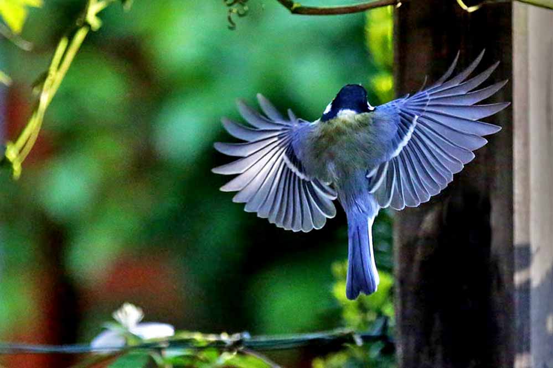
1. From the camera, how far is the bird at pixel column 358, row 159? A rough figure will do.
approx. 94 centimetres
2. Not the pixel distance, the real one: how far is the bird at pixel column 358, row 159 from the surface at column 405, row 80? A rough figure will do.
approx. 6 centimetres
3. What depth does the camera see the surface at column 405, row 80 at? A rough figure will do.
approx. 93 centimetres
